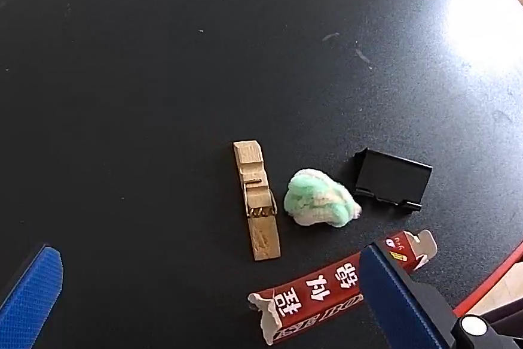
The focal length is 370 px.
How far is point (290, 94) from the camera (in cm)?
20.0
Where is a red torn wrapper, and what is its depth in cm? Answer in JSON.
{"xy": [320, 295], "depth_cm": 13.7}
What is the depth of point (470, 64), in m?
0.232
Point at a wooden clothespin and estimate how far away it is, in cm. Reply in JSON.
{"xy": [260, 203], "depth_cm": 16.4}
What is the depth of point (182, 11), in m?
0.225
